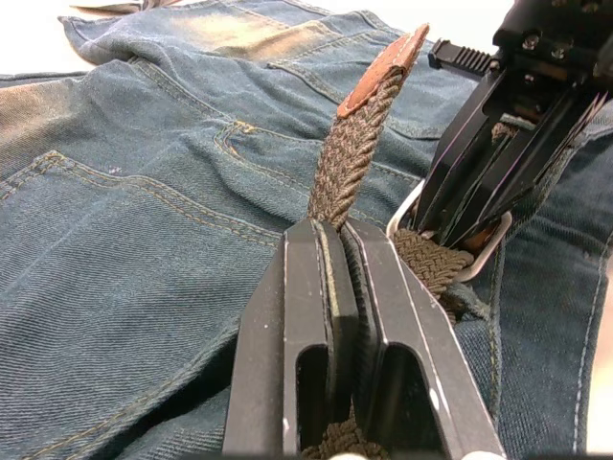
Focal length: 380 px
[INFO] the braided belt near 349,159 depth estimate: 3.9 inches.
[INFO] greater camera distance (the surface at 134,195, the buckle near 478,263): The surface at 134,195.
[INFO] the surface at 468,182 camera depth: 6.5 inches.
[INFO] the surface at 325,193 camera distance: 4.1 inches.
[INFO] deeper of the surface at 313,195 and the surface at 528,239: The surface at 528,239.
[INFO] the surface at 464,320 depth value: 5.8 inches.
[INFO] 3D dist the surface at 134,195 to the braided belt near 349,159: 5.7 inches.
